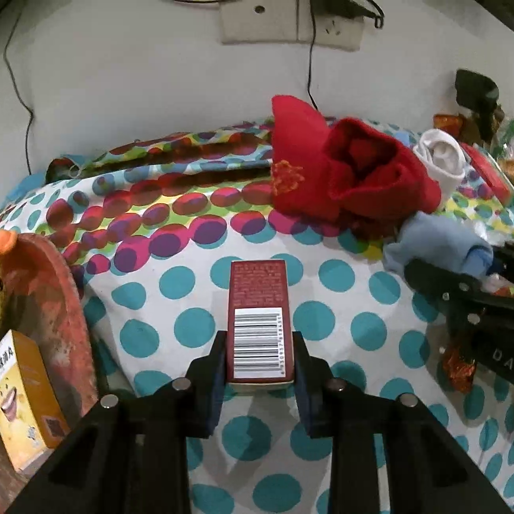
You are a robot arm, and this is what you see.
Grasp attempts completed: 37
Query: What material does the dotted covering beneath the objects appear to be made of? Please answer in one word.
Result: Fabric
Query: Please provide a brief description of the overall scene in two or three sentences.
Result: A black gripper is positioned around a small dark red box with a barcode, above a surface covered in white fabric with colourful dots. Red, white and blue fabric items lie towards the right, while a reddish container and a yellow box are at the left. A pale wall with electrical fittings and dark cables is visible in the background.
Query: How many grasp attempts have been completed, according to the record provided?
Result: 37 grasp attempts
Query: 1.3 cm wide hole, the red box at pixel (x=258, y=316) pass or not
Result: No.
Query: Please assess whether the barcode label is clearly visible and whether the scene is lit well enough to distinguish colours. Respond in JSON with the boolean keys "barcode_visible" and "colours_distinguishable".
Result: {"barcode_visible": true, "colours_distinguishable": true}
